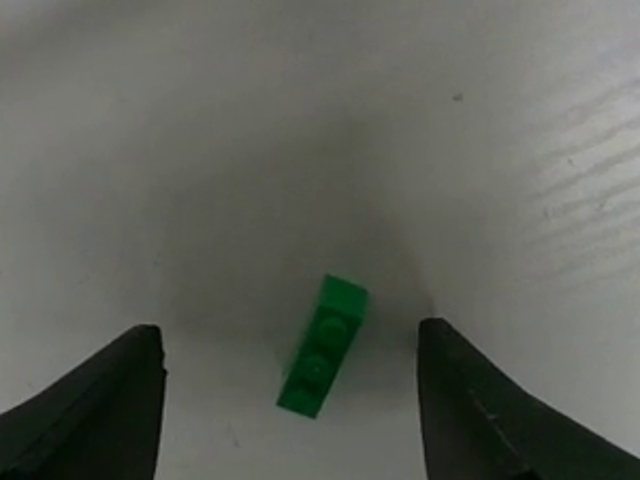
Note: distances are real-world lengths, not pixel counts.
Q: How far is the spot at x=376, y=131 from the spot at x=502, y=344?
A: 4.6 centimetres.
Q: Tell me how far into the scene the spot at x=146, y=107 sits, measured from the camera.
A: 13.6 centimetres.
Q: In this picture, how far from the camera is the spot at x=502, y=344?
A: 15.0 centimetres.
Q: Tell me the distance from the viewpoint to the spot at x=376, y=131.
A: 13.4 centimetres.
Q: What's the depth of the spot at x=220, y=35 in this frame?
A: 12.9 centimetres.
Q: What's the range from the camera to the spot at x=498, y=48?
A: 12.6 centimetres.
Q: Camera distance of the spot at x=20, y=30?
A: 13.2 centimetres.
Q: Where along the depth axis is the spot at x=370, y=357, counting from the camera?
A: 15.4 centimetres.
